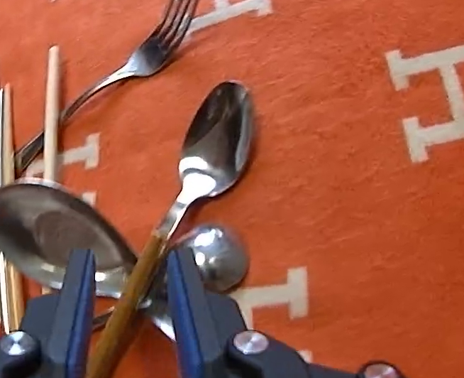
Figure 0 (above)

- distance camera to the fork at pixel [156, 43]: 19.1 centimetres
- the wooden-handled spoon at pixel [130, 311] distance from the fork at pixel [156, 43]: 11.9 centimetres
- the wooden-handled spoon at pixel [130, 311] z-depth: 15.0 centimetres
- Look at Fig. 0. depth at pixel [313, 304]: 14.0 centimetres
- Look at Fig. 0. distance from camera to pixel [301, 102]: 16.1 centimetres
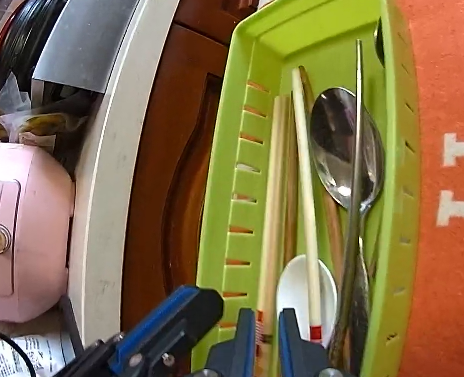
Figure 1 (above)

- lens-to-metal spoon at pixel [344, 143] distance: 13.9 centimetres
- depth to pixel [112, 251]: 25.6 centimetres
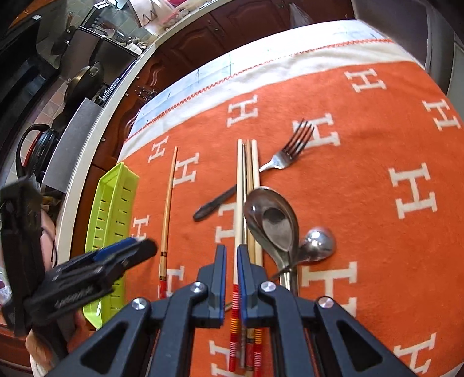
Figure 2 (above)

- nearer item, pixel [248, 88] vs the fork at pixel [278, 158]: the fork at pixel [278, 158]
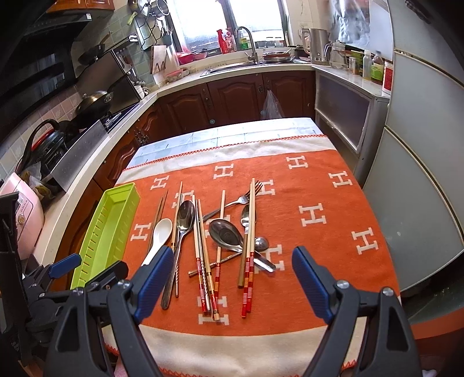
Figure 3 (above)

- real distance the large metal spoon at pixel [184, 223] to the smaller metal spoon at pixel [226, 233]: 8.8 centimetres
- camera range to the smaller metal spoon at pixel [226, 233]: 28.2 centimetres
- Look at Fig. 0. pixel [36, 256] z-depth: 15.7 centimetres
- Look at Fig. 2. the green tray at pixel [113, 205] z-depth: 25.9 centimetres
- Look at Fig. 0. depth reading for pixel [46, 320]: 8.7 centimetres
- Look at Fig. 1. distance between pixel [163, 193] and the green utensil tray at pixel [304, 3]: 22.3 centimetres
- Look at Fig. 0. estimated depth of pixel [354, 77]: 15.7 centimetres
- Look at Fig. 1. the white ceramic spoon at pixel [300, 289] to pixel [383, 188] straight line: 7.0 centimetres
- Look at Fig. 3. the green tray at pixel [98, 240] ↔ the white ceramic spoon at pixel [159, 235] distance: 19.6 centimetres
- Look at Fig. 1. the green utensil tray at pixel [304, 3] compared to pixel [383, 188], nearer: pixel [383, 188]
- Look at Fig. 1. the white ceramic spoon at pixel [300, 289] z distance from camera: 15.7 centimetres
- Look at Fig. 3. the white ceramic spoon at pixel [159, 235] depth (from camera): 31.9 centimetres
